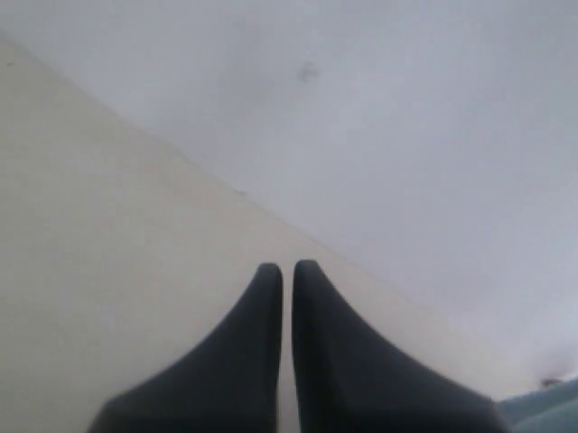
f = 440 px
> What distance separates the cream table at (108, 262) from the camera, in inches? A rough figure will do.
17in.
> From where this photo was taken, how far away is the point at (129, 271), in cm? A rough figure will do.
45cm.
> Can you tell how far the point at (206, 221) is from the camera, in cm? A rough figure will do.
62cm.
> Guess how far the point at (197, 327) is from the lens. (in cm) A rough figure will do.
46cm.
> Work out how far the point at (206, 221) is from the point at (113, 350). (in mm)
274mm.
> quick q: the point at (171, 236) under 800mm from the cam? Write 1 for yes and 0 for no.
1
